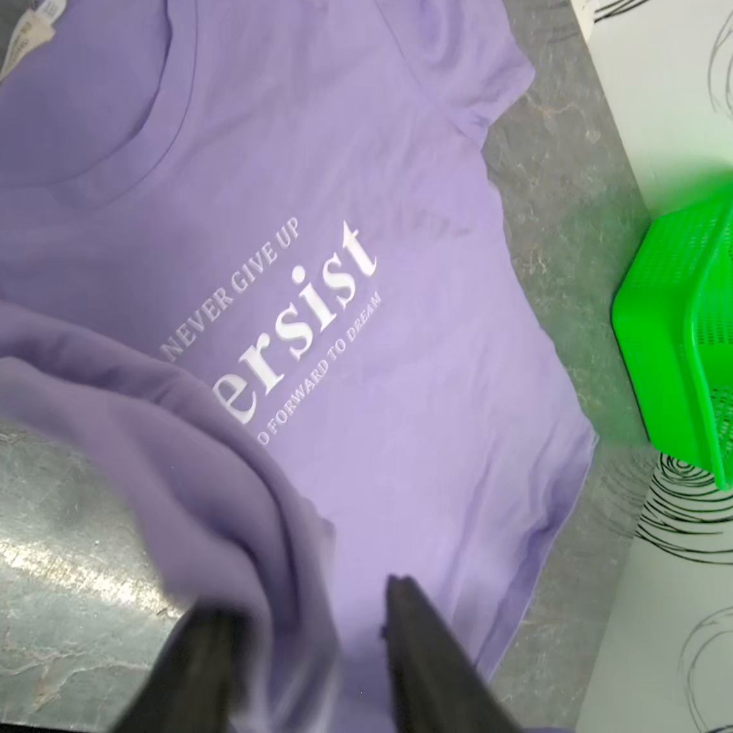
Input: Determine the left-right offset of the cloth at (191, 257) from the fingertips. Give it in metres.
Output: Left by 0.066 metres
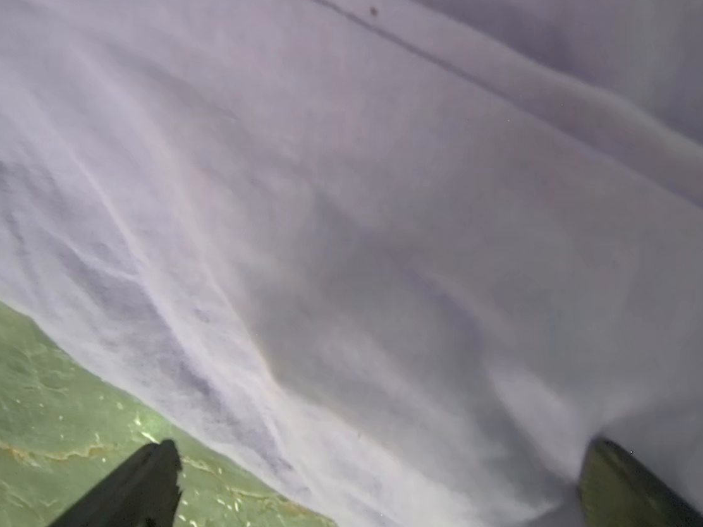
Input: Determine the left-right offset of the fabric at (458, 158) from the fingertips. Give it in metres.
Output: Right by 0.017 metres
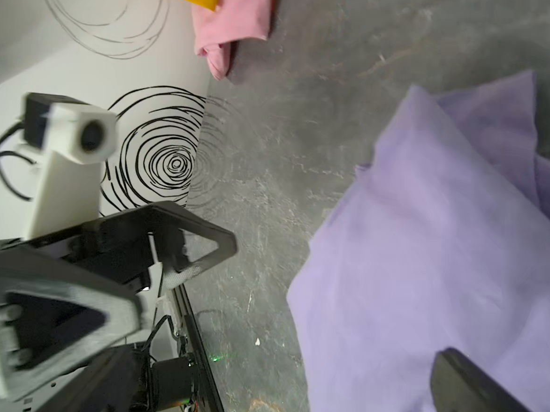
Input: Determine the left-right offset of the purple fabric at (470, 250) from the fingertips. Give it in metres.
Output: Right by 0.076 metres
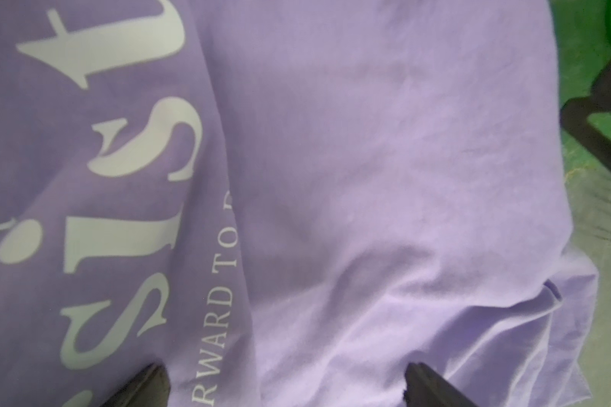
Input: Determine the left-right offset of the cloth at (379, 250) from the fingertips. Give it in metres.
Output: Right by 0.046 metres
